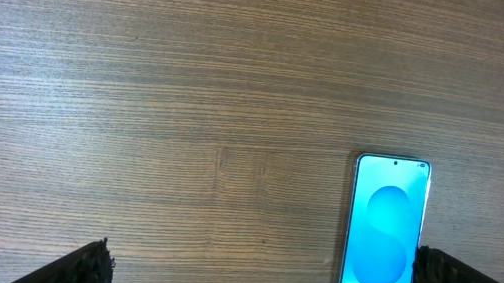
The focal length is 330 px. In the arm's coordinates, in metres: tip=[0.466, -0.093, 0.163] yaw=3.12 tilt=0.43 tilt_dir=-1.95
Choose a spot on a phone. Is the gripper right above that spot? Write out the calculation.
Phone: pixel (383, 236)
Going straight down, the gripper lands at: (234, 176)
Gap right in the picture ≈ 0.131 m
Gap up in the picture ≈ -0.054 m
Picture right, in the arm's axes = (cos(yaw), sin(yaw)) = (cos(3.12), sin(3.12)) = (-1.000, 0.022)
Picture up, in the arm's axes = (-sin(yaw), cos(yaw)) = (-0.022, -1.000)
Move = gap right × picture right + gap up × picture up = 0.131 × (-1.000, 0.022) + (-0.054) × (-0.022, -1.000) = (-0.130, 0.057) m
New position = tip + move = (0.466, -0.093) + (-0.130, 0.057) = (0.336, -0.036) m
Length of the move = √((-0.130)² + 0.057²) = 0.142 m
Lined up (within 0.02 m)? 0.142 ≥ 0.02, so no
